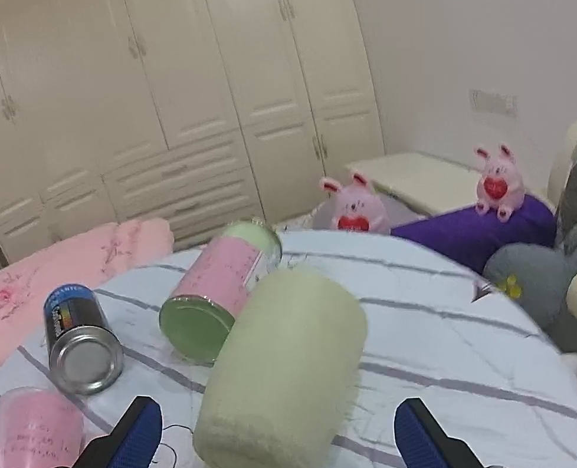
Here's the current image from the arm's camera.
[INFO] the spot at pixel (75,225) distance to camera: 1.84 m.
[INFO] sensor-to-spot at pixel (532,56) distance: 0.85 m.
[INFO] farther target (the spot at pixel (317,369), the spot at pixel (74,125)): The spot at pixel (74,125).
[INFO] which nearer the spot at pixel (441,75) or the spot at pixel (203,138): The spot at pixel (441,75).
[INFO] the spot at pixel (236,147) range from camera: 1.95 m.
